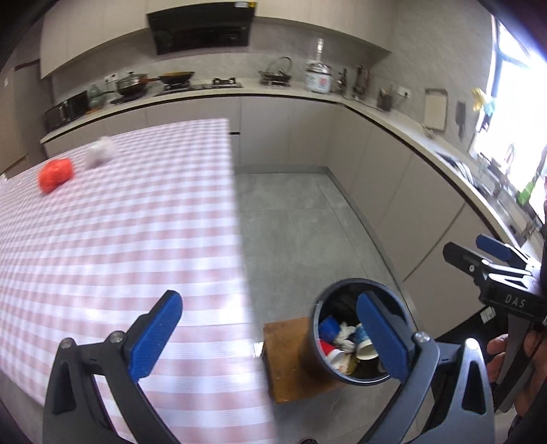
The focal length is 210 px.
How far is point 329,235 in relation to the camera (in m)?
1.476

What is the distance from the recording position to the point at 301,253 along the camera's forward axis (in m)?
1.338

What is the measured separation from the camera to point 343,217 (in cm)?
161.6

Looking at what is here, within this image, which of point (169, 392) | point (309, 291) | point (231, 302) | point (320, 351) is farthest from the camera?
point (309, 291)

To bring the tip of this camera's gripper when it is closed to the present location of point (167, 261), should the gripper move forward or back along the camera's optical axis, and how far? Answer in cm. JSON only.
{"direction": "forward", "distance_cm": 7.6}

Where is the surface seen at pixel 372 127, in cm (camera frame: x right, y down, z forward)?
(73.5, -74.4, 119.5)

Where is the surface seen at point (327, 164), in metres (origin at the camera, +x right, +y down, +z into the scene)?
(0.600, -0.696, 1.963)

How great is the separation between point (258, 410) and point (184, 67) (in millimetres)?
2337

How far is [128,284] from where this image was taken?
18.0 cm

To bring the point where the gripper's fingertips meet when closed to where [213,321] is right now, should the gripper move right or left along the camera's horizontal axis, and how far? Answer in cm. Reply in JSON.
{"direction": "left", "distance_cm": 4.7}

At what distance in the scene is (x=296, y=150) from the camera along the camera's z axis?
181.6 cm

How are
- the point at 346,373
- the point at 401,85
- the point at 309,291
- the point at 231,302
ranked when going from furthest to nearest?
the point at 401,85, the point at 309,291, the point at 346,373, the point at 231,302

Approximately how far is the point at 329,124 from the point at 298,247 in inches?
45.76

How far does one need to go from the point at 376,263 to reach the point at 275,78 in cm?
175.7

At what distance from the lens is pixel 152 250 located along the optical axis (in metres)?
0.213

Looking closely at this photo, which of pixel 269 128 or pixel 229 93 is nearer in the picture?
pixel 229 93

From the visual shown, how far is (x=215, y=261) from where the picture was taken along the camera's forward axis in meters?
0.212

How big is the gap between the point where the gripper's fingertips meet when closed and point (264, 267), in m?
1.126

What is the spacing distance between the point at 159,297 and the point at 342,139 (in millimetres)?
1835

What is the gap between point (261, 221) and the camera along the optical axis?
1510 mm

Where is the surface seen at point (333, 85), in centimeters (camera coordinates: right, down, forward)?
(66.8, -151.6, 166.1)

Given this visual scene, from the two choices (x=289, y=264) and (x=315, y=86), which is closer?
(x=289, y=264)

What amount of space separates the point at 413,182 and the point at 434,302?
27.08 inches

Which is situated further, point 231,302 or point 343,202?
point 343,202

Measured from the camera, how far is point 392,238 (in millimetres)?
1197

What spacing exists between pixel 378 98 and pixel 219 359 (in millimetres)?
2276

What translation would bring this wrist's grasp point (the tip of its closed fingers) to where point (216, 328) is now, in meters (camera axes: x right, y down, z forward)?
(-0.044, 0.048, 0.033)
